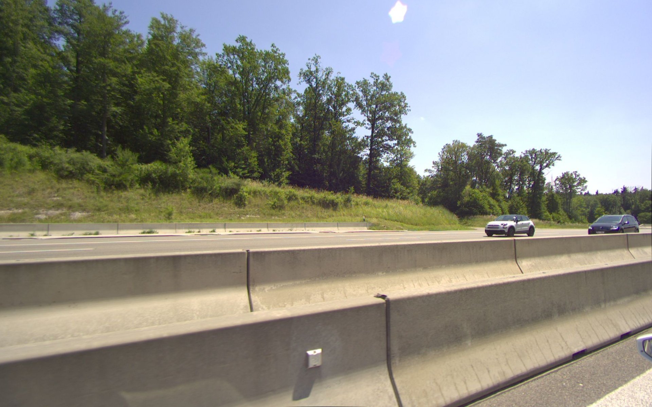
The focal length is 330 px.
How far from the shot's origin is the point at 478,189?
7451cm

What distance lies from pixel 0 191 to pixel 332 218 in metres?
24.7

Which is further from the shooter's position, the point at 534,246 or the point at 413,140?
the point at 413,140

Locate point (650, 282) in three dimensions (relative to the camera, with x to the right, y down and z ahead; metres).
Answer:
(4.85, 1.11, 5.03)

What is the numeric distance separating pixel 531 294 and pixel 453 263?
310 cm

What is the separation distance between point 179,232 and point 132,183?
9319 millimetres

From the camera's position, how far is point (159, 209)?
26.8 m

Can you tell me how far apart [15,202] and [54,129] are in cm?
1651

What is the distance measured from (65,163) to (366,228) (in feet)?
82.0

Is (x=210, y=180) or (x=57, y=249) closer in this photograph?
(x=57, y=249)

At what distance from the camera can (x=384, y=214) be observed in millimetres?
35994

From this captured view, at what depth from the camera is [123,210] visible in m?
25.4

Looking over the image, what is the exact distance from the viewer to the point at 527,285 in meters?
3.36

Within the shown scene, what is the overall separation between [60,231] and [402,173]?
169ft

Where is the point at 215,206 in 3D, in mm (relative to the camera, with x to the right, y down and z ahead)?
(-9993, 62, 29562)

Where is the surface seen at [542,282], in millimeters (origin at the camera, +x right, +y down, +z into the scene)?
(2234, 770, 3493)

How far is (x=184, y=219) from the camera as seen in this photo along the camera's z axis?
24.5 meters

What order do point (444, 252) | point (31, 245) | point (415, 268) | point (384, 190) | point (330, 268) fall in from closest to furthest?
point (330, 268) < point (415, 268) < point (444, 252) < point (31, 245) < point (384, 190)

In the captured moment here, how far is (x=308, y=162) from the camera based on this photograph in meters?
52.8

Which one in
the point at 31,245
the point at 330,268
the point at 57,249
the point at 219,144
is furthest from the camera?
the point at 219,144

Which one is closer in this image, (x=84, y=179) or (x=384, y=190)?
(x=84, y=179)

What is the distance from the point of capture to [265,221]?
27.7 meters

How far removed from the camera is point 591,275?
13.3 feet
